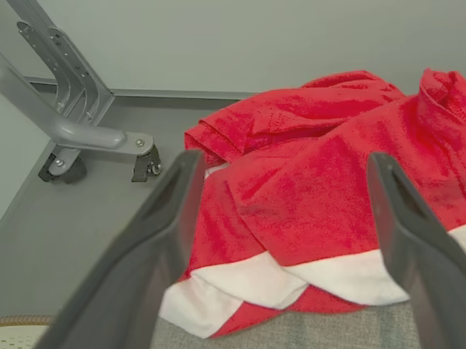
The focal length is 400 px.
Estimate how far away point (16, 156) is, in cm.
69.4
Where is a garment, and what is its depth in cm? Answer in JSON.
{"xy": [286, 252], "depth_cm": 22.0}
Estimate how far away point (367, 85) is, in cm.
27.4
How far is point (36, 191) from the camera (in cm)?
78.6
